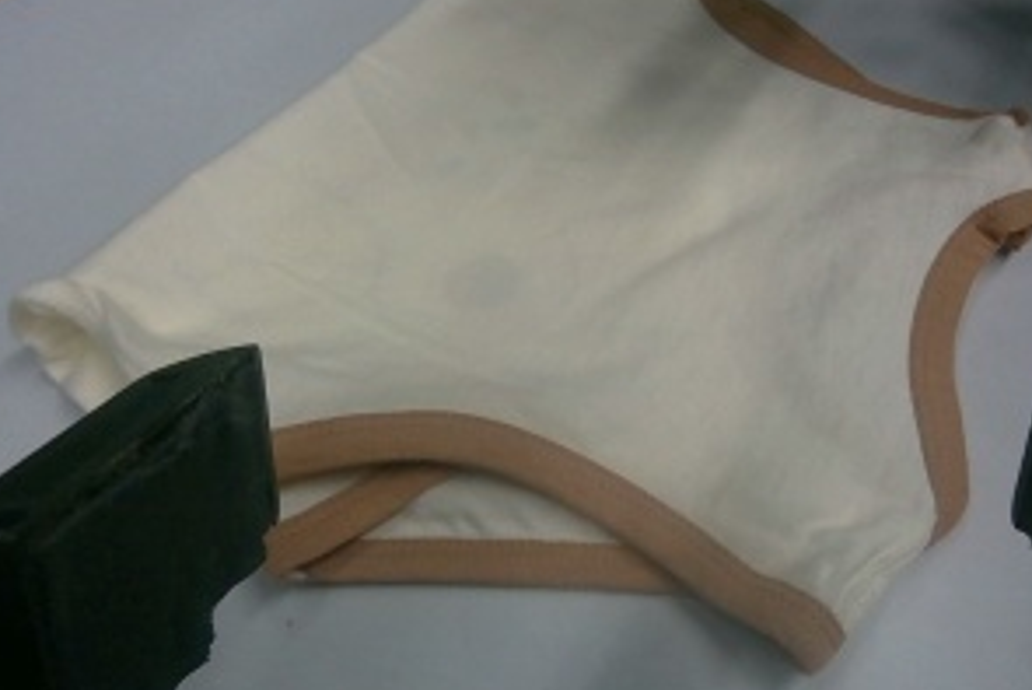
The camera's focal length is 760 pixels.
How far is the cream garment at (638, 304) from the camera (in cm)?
22.6
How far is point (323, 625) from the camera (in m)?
0.16
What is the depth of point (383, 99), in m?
0.27
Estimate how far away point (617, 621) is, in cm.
16.5
